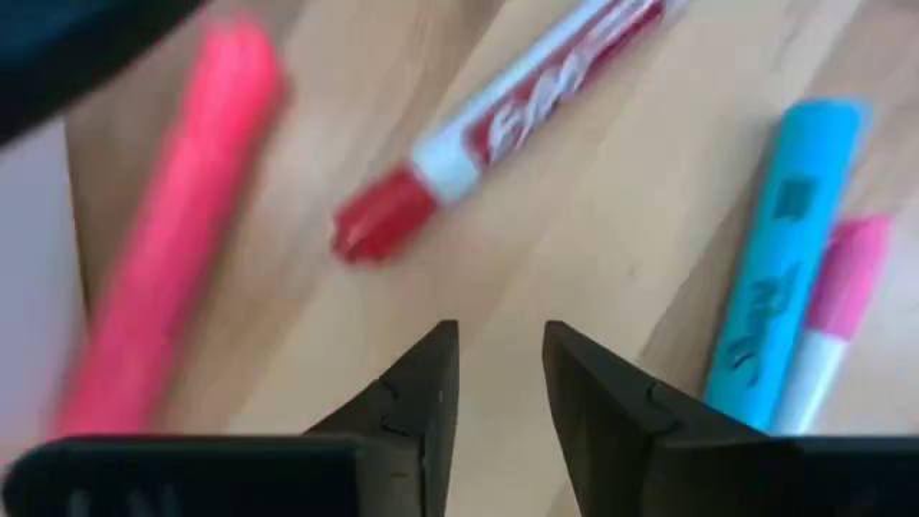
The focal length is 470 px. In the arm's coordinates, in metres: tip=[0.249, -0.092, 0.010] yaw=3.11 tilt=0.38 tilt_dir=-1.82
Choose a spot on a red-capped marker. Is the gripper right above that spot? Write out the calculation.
Red-capped marker: pixel (501, 122)
Spot straight below the gripper: (492, 332)
Error right in the image ≈ 0.001 m
Error up in the image ≈ 0.056 m
Image right, in the arm's axes = (cos(yaw), sin(yaw)) = (cos(3.11), sin(3.11)) = (-1.000, 0.032)
Image up, in the arm's axes = (-sin(yaw), cos(yaw)) = (-0.032, -1.000)
Move = error right × image right + error up × image up = 0.001 × (-1.000, 0.032) + 0.056 × (-0.032, -1.000) = (-0.003, -0.056) m
Target = tip + move = (0.249, -0.092) + (-0.003, -0.056) = (0.246, -0.148) m
Distance to move = √((-0.003)² + (-0.056)²) = 0.056 m
Lined up (within 0.02 m)? 0.056 ≥ 0.02, so no
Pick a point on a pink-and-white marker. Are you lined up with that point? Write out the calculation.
Pink-and-white marker: pixel (832, 316)
Spot straight below the gripper: (492, 332)
Error right in the image ≈ 0.097 m
Error up in the image ≈ 0.004 m
Image right, in the arm's axes = (cos(yaw), sin(yaw)) = (cos(3.11), sin(3.11)) = (-1.000, 0.032)
Image up, in the arm's axes = (-sin(yaw), cos(yaw)) = (-0.032, -1.000)
Move = error right × image right + error up × image up = 0.097 × (-1.000, 0.032) + 0.004 × (-0.032, -1.000) = (-0.097, -0.001) m
Target = tip + move = (0.249, -0.092) + (-0.097, -0.001) = (0.152, -0.093) m
Distance to move = √((-0.097)² + (-0.001)²) = 0.097 m
Lined up (within 0.02 m)? 0.097 ≥ 0.02, so no
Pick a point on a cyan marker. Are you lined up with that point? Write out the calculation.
Cyan marker: pixel (789, 246)
Spot straight below the gripper: (492, 332)
Error right in the image ≈ 0.079 m
Error up in the image ≈ 0.024 m
Image right, in the arm's axes = (cos(yaw), sin(yaw)) = (cos(3.11), sin(3.11)) = (-1.000, 0.032)
Image up, in the arm's axes = (-sin(yaw), cos(yaw)) = (-0.032, -1.000)
Move = error right × image right + error up × image up = 0.079 × (-1.000, 0.032) + 0.024 × (-0.032, -1.000) = (-0.080, -0.021) m
Target = tip + move = (0.249, -0.092) + (-0.080, -0.021) = (0.169, -0.113) m
Distance to move = √((-0.080)² + (-0.021)²) = 0.083 m
Lined up (within 0.02 m)? 0.083 ≥ 0.02, so no
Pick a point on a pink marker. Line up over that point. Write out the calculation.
Pink marker: pixel (171, 246)
Spot straight below the gripper: (492, 332)
Error right in the image ≈ -0.084 m
Error up in the image ≈ 0.023 m
Image right, in the arm's axes = (cos(yaw), sin(yaw)) = (cos(3.11), sin(3.11)) = (-1.000, 0.032)
Image up, in the arm's axes = (-sin(yaw), cos(yaw)) = (-0.032, -1.000)
Move = error right × image right + error up × image up = -0.084 × (-1.000, 0.032) + 0.023 × (-0.032, -1.000) = (0.083, -0.026) m
Target = tip + move = (0.249, -0.092) + (0.083, -0.026) = (0.332, -0.118) m
Distance to move = √(0.083² + (-0.026)²) = 0.087 m
Lined up before the move (within 0.02 m)? 0.087 ≥ 0.02, so no
